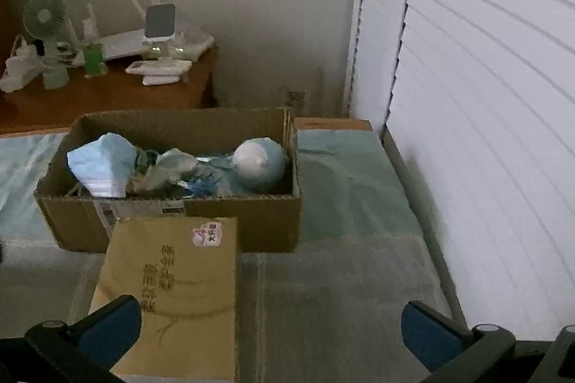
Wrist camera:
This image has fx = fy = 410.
Query: camera frame: the location of the blue-and-white plush ball at (258, 160) relative to the cardboard box at (179, 265), as left/right, up/down, forward/back distances? Use cm.
Result: 4.7 right / 7.8 up / 8.0 forward
Query: In terms of width, is the blue-and-white plush ball smaller than 10 centimeters?
Result: yes
